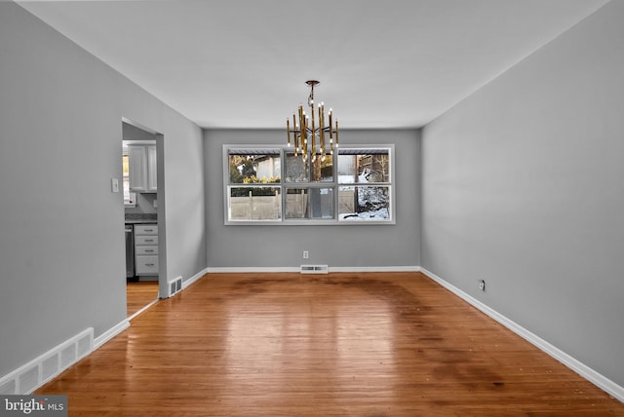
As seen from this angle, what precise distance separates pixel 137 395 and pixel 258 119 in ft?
12.8

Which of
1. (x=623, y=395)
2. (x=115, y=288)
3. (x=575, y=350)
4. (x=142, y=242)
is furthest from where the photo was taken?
(x=142, y=242)

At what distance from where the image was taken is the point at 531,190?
2.94 metres

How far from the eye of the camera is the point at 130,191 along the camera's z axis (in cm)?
532

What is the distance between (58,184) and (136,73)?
55.7 inches

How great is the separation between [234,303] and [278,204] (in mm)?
2257

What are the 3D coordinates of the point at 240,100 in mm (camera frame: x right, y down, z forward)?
(-885, -1330, 4160)

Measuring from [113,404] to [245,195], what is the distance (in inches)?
165

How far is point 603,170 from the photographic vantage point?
222cm

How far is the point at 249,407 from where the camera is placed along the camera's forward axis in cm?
202

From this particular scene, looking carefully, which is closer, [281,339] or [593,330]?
[593,330]

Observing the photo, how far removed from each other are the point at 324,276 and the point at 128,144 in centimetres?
373

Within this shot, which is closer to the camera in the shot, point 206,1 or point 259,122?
point 206,1

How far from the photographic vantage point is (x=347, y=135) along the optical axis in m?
5.88

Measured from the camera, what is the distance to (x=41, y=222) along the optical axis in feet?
7.61

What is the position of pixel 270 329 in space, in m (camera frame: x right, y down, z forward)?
(-0.40, 1.18, 3.27)

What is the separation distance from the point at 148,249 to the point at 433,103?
15.3 ft

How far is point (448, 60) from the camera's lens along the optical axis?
10.0ft

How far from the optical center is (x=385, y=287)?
15.8 feet

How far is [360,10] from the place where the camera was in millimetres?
2262

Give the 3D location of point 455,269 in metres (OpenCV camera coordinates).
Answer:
(1.93, 0.82, 4.52)

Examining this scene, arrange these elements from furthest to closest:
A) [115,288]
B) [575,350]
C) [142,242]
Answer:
[142,242]
[115,288]
[575,350]

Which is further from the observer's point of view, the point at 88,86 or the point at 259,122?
the point at 259,122
